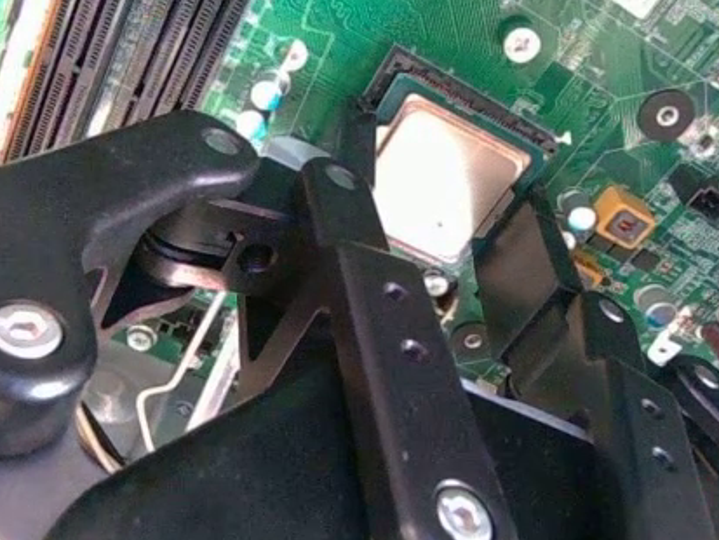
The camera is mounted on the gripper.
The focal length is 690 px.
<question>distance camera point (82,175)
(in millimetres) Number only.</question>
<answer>86</answer>
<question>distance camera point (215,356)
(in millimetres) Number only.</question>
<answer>178</answer>
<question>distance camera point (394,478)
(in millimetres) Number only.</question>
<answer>65</answer>
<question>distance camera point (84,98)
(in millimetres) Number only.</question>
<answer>143</answer>
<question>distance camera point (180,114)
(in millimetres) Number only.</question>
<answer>105</answer>
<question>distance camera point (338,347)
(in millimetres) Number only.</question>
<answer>83</answer>
